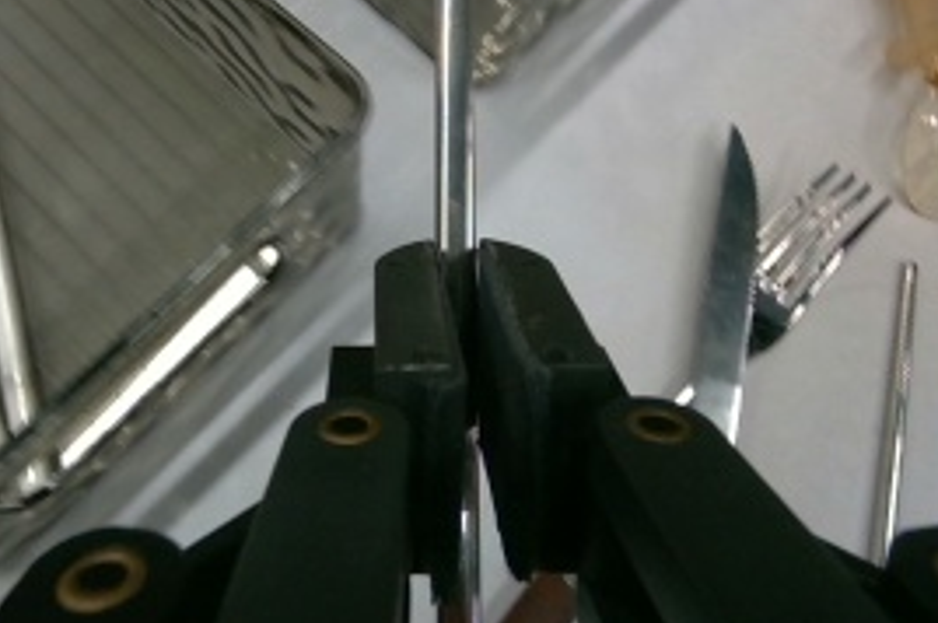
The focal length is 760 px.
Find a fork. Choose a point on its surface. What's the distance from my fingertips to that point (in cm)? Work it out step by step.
Where the fingertips would meet: pixel (459, 303), depth ≈ 11.4 cm
Fork: pixel (813, 225), depth ≈ 23.7 cm
Ahead = object depth − fingertip depth = 23.7 − 11.4 = 12.3 cm
Right of the fingertips ≈ 12.2 cm
Down from the fingertips ≈ -1.6 cm
Straight-line distance = √(ahead² + right² + down²) = √(12.3² + 12.2² + (-1.6)²) = 17.4 cm
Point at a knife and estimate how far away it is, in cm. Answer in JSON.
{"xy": [722, 341], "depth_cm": 22.0}
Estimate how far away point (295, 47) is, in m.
0.172
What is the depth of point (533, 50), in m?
0.251
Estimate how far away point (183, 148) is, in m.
0.237
